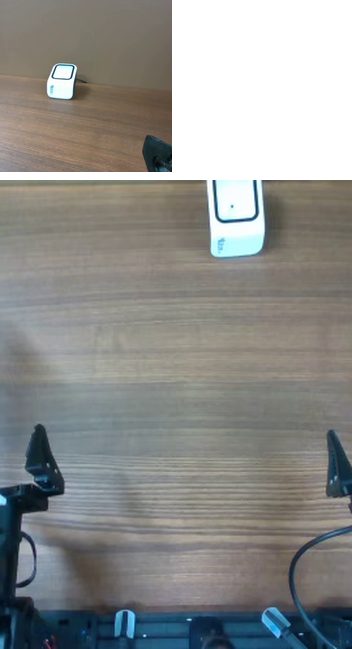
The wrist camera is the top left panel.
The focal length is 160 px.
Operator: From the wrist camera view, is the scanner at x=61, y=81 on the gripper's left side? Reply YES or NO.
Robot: YES
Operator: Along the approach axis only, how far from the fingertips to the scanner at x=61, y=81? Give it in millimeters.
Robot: 401 mm
